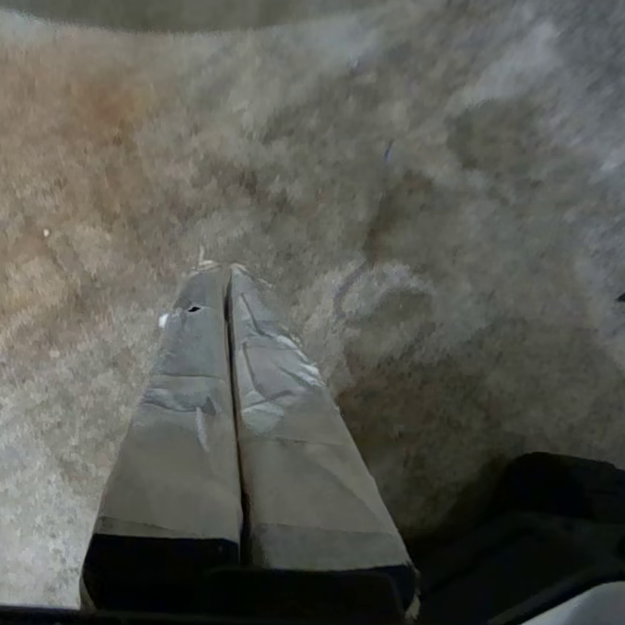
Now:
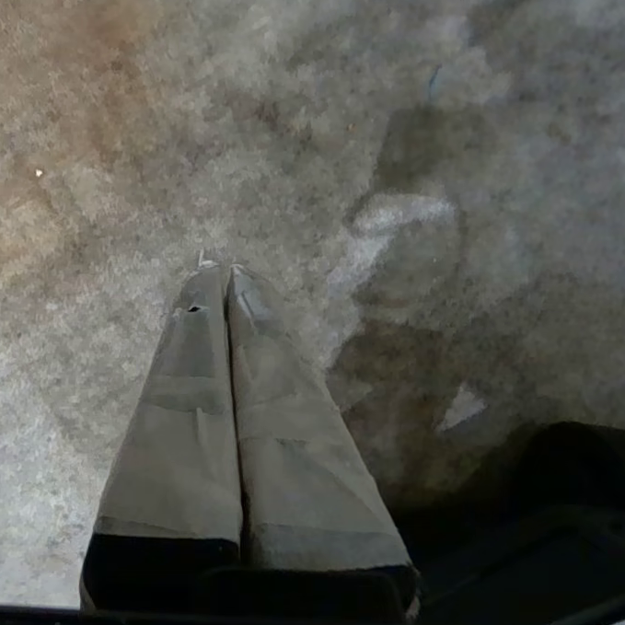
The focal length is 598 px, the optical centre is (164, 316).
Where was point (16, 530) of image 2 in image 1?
[14, 576]
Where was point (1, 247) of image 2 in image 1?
[10, 299]
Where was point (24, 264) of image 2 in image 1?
[30, 314]
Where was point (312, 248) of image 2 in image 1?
[291, 298]
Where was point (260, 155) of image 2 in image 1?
[242, 216]
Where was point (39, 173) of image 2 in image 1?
[46, 233]
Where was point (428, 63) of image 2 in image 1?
[383, 139]
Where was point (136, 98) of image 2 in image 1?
[133, 168]
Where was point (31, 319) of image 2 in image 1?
[35, 366]
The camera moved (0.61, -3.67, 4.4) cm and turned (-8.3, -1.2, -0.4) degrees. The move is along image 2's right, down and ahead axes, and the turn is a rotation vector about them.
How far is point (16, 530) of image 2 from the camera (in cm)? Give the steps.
Match in image 1: (14, 576)
Lens distortion: small
Without the rotation = (14, 576) rotated by (8.3, 1.2, 0.4) degrees = (33, 477)
Parallax in y = 477 - 530 = -53 px
Pixels from centre = 477 - 316 = 161 px
Depth = (focal length × move down - pixels from centre × move ahead) / parallax = (598 × (-3.67) - 161 × 4.4) / (-53) = (-2194.66 - 708.4) / (-53) = -2903.06 / (-53) = 54.8 cm
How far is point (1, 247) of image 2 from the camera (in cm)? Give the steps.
Match in image 1: (10, 299)
Lens distortion: small
Without the rotation = (10, 299) rotated by (8.3, 1.2, 0.4) degrees = (22, 211)
Parallax in y = 211 - 247 = -36 px
Pixels from centre = 211 - 316 = -105 px
Depth = (focal length × move down - pixels from centre × move ahead) / parallax = (598 × (-3.67) - (-105) × 4.4) / (-36) = (-2194.66 - (-462)) / (-36) = -1732.66 / (-36) = 48.1 cm
